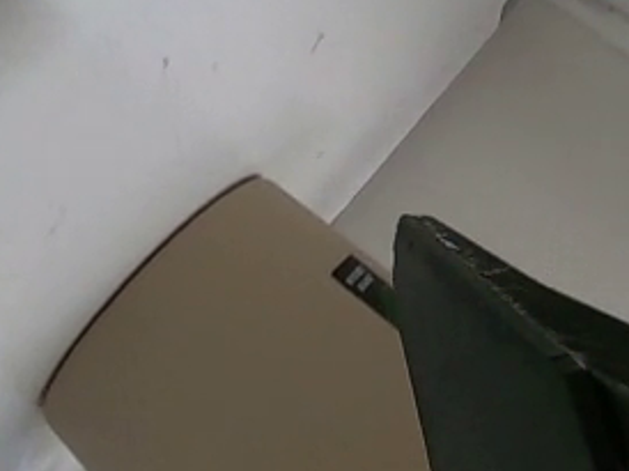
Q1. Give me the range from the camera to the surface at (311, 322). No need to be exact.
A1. About 376 mm.

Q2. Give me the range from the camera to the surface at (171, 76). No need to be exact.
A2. About 241 mm.

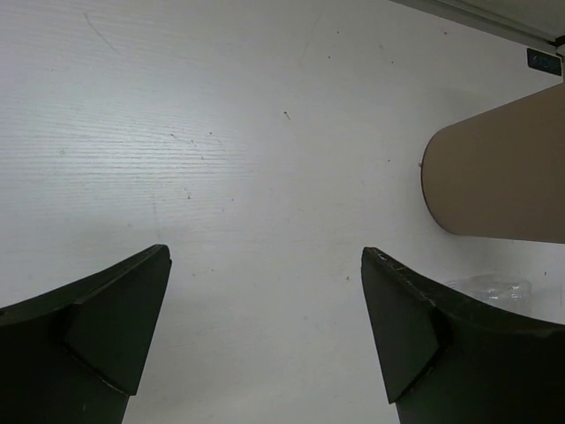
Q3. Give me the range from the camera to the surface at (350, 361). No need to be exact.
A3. About 403 mm.

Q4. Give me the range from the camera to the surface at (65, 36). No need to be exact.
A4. About 290 mm.

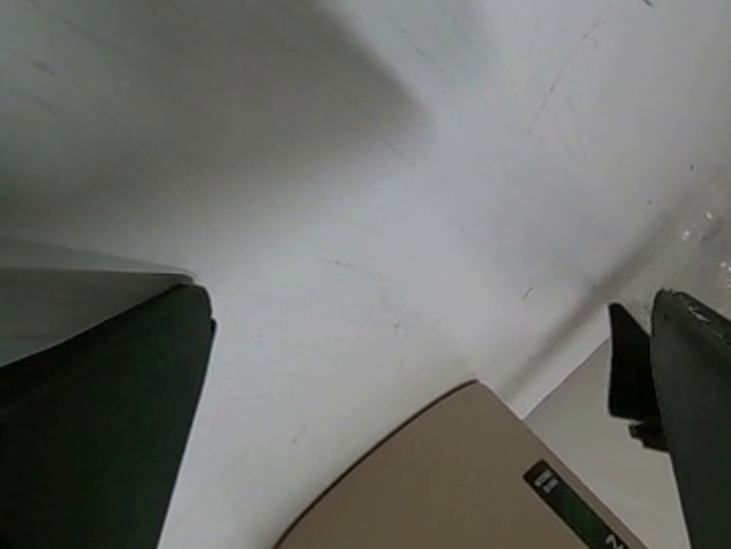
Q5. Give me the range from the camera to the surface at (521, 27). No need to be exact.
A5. About 158 mm.

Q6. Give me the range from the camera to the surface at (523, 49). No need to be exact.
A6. About 167 mm.

